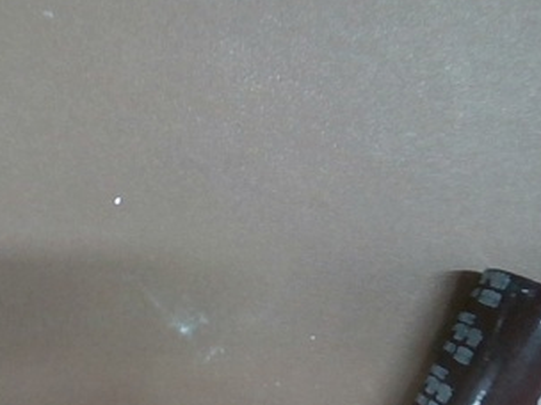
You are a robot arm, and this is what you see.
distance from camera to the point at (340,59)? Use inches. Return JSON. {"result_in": 7.6}
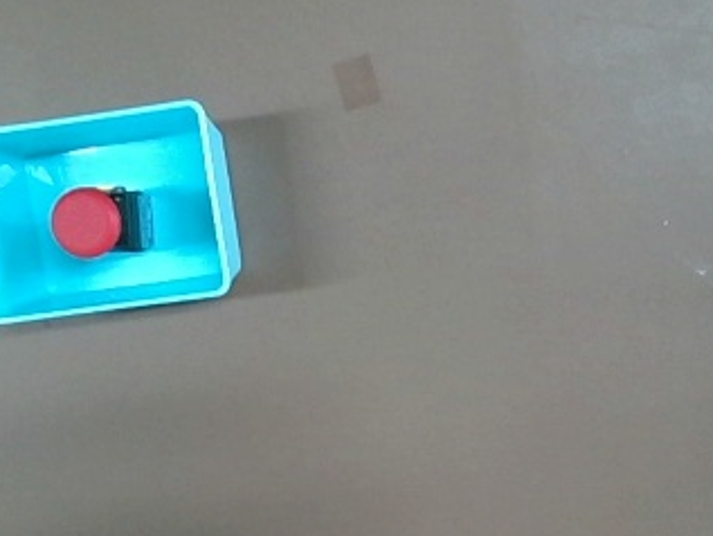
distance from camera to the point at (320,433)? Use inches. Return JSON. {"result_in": 22.3}
